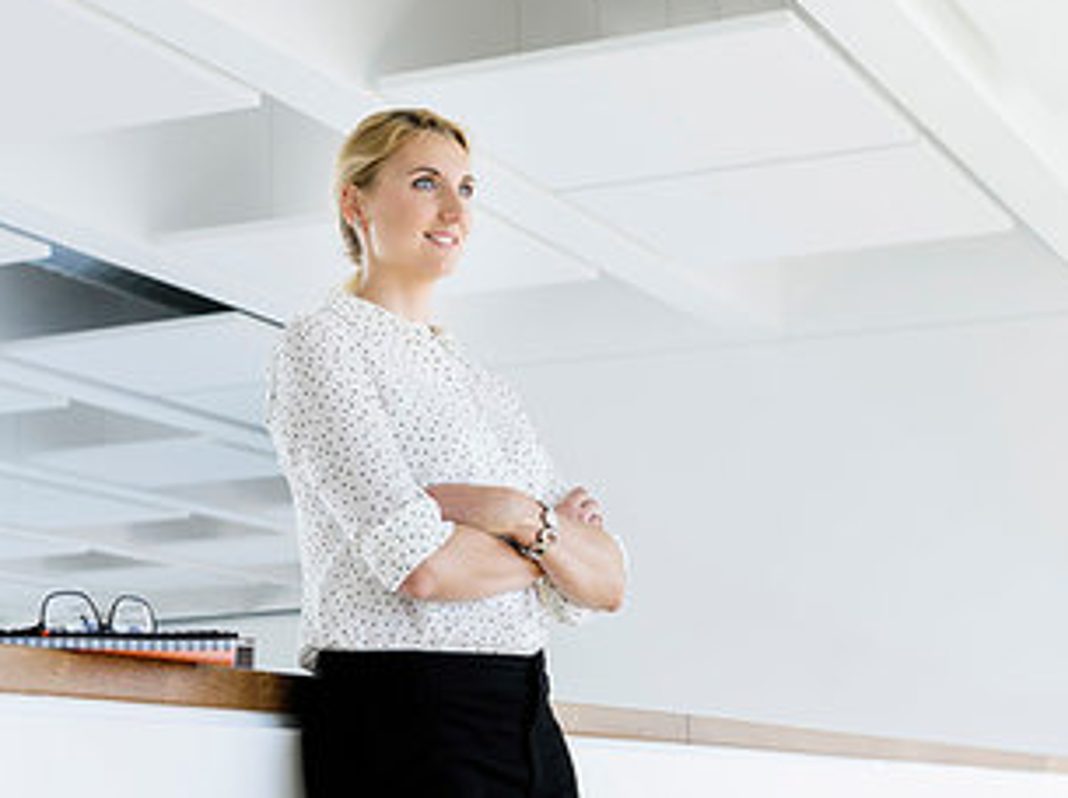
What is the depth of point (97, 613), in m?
2.341
